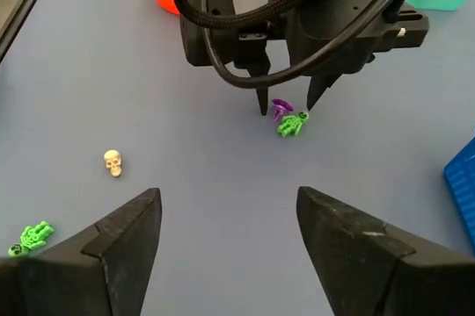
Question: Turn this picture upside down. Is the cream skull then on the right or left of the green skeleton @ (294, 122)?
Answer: right

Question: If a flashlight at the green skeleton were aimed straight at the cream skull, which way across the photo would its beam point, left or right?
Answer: left

